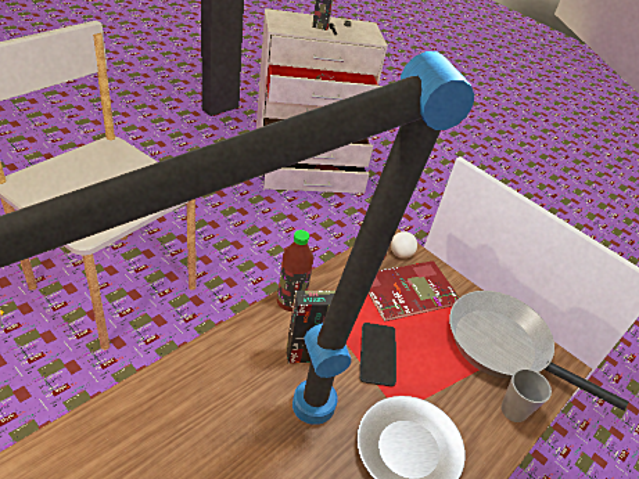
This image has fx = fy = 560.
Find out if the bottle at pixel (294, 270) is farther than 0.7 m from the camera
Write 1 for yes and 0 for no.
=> 1
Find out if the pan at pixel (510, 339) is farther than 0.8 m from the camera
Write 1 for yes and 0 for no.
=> 1
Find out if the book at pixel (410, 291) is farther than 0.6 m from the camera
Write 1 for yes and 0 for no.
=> 1
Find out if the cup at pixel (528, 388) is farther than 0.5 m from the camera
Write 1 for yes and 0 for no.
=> 1
